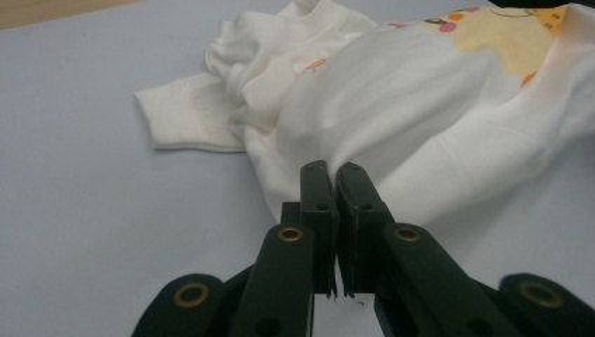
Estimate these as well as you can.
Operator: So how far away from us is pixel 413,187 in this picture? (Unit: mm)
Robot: Roughly 130 millimetres.
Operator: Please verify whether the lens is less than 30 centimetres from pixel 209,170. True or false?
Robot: True.
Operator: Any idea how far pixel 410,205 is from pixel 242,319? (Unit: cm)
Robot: Roughly 9.8 centimetres.
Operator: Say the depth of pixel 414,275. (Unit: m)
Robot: Roughly 0.057 metres.
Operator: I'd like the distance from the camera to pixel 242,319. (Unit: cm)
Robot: Roughly 4.9 centimetres.
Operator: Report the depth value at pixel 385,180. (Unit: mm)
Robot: Roughly 129 millimetres.
